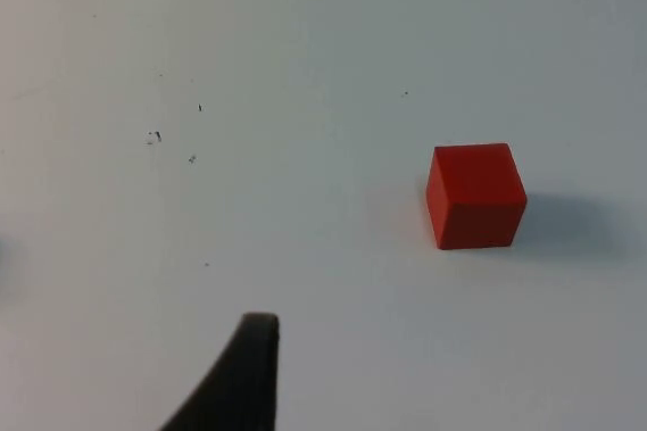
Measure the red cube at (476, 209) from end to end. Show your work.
Physical size ≈ 6.9 cm
Endpoints: (473, 144), (479, 247)
Size in the image = √((479 - 473)² + (247 - 144)²) = 103 px
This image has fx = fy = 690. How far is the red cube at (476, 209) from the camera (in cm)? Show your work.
Depth = focal length × physical size / size in the image = 690 × 6.9 / 103 = 46.2 cm
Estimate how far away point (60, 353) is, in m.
0.42
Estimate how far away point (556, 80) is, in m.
0.58
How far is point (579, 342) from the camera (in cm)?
42.4
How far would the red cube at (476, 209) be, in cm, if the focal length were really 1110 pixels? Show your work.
Depth = focal length × physical size / size in the image = 1110 × 6.9 / 103 = 74.4 cm
